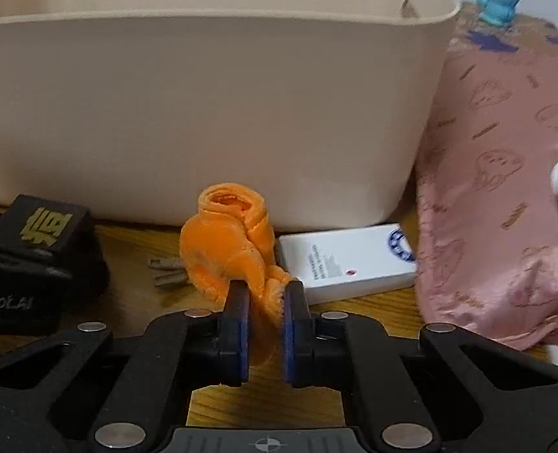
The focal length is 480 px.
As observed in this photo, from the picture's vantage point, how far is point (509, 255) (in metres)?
0.17

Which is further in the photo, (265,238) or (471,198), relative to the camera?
(471,198)

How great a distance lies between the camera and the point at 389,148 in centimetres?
19.2

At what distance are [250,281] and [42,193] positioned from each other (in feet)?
0.46

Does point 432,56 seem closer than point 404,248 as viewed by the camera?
Yes

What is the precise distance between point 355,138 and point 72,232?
0.12 m

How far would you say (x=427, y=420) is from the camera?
0.06 meters

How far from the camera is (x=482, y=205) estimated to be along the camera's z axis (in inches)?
7.48

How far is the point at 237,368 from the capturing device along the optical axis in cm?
9.5

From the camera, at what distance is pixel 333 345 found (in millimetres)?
97

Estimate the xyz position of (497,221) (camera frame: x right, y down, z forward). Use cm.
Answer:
(8.7, -0.1, 18.0)

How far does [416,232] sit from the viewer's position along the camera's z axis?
243mm

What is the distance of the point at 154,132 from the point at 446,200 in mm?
131

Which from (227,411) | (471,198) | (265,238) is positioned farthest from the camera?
(471,198)

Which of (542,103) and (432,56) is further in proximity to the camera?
(542,103)

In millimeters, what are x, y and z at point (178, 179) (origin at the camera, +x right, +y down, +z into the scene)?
(-43, -20, 205)

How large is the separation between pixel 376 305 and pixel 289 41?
0.12 metres

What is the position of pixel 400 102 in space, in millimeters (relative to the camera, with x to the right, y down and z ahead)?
(46, -46, 176)

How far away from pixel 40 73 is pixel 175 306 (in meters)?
0.11

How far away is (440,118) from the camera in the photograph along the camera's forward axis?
244mm

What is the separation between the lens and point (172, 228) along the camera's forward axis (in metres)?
0.24

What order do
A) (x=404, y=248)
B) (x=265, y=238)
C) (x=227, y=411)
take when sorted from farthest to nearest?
(x=404, y=248)
(x=227, y=411)
(x=265, y=238)
